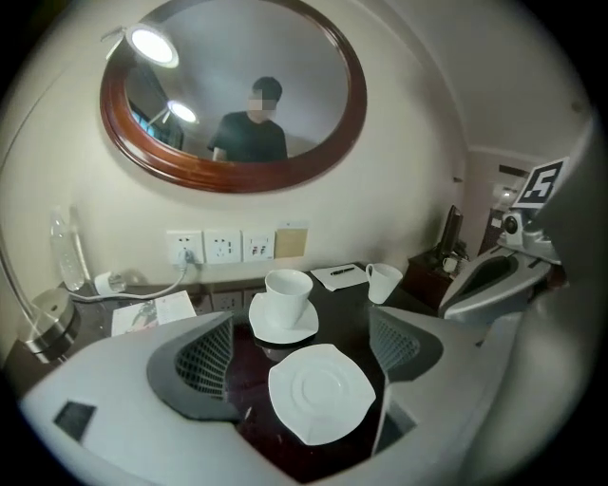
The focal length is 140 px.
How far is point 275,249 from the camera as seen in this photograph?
41.6cm

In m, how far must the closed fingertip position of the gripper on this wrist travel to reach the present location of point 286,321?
0.172

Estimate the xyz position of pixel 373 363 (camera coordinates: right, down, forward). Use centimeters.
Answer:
(13.0, 22.2, 19.2)

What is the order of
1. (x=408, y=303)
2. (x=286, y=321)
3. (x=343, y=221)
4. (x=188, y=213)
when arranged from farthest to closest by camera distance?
(x=343, y=221)
(x=408, y=303)
(x=188, y=213)
(x=286, y=321)

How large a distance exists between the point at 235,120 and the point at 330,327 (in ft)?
1.658

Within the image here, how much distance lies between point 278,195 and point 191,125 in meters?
0.270

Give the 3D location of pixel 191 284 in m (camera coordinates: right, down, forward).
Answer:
(-0.294, 0.121, 0.320)

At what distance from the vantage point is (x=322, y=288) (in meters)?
0.405

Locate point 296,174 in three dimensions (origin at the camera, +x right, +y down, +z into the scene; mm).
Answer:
(-10, -170, 351)

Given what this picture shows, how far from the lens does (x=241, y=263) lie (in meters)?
0.379

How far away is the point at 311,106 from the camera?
31.5 centimetres

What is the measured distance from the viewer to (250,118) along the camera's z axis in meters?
0.265

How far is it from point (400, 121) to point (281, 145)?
653mm

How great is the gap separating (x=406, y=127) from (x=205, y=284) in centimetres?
107.3

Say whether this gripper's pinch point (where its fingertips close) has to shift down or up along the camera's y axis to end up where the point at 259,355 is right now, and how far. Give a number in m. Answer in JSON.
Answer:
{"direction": "down", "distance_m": 0.136}

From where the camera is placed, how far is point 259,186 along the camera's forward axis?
0.320 metres

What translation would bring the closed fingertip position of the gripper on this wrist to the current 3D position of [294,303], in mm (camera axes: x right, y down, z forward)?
(-18, 52, 115)

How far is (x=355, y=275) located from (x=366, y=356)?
306 mm

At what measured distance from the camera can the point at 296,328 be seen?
9.70 inches

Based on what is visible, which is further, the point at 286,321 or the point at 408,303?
the point at 408,303

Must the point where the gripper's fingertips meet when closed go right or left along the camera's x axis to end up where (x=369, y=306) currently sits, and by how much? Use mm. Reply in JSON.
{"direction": "right", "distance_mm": 176}

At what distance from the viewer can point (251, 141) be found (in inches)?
11.23

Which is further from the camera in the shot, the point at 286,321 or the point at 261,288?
the point at 261,288

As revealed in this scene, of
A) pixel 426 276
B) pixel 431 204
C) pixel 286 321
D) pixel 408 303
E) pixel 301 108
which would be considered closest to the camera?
pixel 286 321

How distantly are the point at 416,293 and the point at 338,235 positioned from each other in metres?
0.936

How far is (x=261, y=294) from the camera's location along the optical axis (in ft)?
1.046
